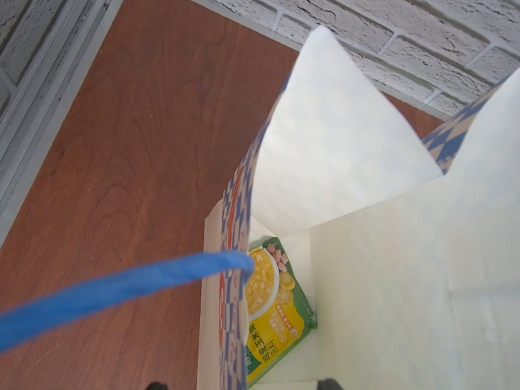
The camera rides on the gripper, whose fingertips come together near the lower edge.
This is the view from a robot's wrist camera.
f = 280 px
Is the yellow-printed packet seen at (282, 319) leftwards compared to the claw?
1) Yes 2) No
2)

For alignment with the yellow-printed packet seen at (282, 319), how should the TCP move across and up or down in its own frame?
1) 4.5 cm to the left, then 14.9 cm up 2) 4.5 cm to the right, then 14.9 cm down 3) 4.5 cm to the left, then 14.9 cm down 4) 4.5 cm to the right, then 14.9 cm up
2)

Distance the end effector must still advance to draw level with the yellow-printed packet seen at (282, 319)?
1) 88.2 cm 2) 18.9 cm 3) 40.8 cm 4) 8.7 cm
2)

